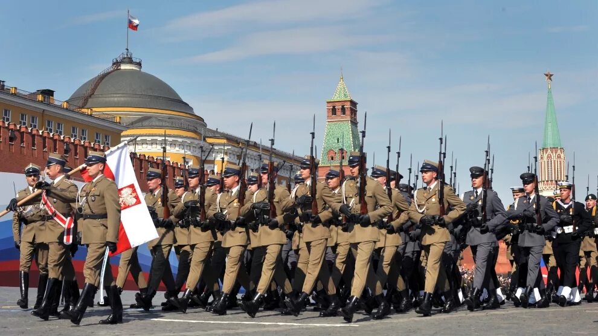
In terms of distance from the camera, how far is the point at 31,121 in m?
54.2

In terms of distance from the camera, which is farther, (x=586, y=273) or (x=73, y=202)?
(x=586, y=273)

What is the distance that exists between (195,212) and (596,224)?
603 centimetres

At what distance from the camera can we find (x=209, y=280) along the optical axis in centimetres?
1260

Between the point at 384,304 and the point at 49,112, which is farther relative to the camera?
the point at 49,112

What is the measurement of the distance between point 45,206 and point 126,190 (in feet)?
3.59

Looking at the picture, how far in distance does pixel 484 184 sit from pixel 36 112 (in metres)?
45.9

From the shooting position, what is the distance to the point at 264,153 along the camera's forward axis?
2731 inches

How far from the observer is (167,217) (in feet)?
41.8

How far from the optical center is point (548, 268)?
1458 cm

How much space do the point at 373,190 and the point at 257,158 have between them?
4093cm

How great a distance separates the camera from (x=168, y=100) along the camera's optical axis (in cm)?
7431

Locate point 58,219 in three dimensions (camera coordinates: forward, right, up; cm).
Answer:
(1100, -272, -58)

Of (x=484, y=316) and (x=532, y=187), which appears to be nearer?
(x=484, y=316)

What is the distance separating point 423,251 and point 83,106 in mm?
60067

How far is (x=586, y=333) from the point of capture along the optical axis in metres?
9.12

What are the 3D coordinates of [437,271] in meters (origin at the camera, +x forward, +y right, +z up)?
(11.34, 1.61, -1.21)

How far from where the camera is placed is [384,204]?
11.0 meters

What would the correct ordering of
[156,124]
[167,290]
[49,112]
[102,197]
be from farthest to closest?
[156,124] > [49,112] > [167,290] > [102,197]

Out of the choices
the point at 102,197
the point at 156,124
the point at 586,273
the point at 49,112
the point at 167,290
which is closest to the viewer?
the point at 102,197

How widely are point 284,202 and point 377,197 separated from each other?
3.76ft

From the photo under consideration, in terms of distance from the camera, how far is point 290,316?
11.4 m

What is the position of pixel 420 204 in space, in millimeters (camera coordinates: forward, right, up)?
(11805, 1479, -444)
